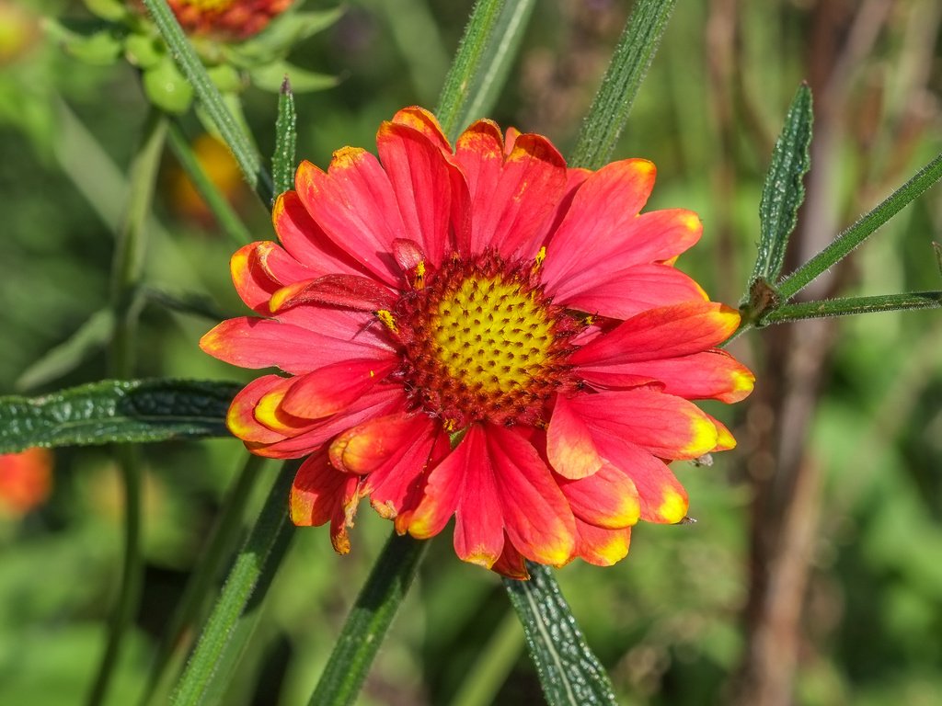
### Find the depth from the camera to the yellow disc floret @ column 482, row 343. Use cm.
It's 21.2 centimetres away.

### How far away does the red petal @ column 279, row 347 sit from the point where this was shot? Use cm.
Its depth is about 19.6 centimetres.

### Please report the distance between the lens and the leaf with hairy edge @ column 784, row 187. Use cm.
Approximately 20.4 centimetres.

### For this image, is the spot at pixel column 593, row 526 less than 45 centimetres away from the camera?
yes

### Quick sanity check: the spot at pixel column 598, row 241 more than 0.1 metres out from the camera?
yes

